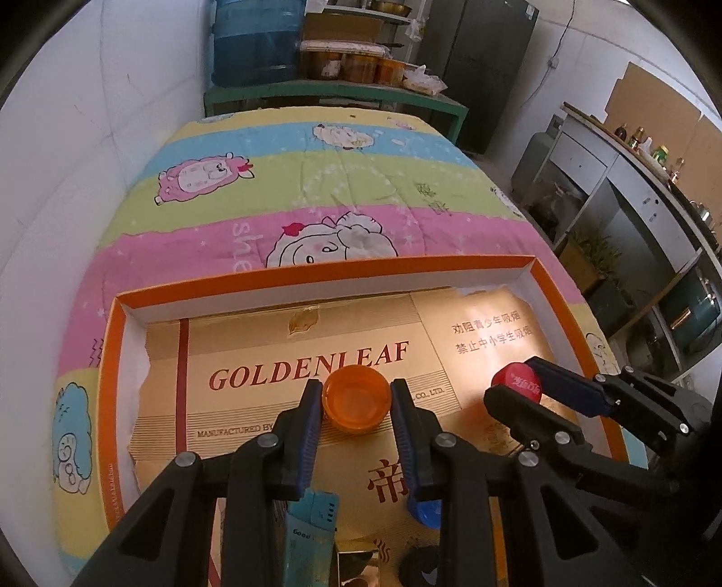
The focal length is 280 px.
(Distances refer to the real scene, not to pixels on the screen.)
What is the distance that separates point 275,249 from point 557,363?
23.1cm

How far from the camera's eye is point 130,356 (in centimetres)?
11.8

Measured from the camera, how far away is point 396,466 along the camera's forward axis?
120 mm

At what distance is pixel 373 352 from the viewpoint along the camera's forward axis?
15.5cm

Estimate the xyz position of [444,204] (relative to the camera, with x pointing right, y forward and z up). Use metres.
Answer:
(0.091, 0.266, 0.116)

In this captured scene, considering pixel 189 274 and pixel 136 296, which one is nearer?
pixel 136 296

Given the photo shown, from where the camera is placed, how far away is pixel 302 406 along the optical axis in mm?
98

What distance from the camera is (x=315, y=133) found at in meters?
0.331

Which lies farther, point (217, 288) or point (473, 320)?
point (473, 320)

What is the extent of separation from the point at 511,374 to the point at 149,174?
419 millimetres

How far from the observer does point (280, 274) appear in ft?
0.468

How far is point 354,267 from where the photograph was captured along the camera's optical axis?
154mm

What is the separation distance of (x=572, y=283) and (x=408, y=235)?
0.205 m

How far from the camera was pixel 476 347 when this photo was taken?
167 millimetres

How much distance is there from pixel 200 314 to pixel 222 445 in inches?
3.03

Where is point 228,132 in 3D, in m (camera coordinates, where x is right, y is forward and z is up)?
(-0.196, 0.318, 0.275)

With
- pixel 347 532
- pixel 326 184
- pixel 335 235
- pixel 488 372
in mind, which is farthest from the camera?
pixel 326 184
